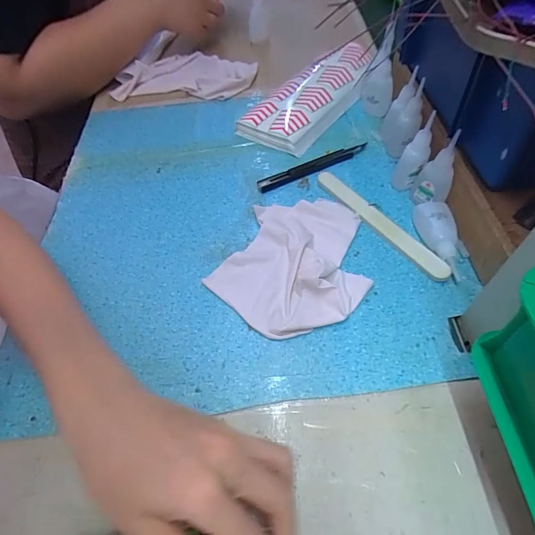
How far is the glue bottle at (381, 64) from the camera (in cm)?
45.8
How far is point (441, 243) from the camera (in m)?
0.343
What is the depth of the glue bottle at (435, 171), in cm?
36.5
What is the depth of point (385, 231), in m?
0.372
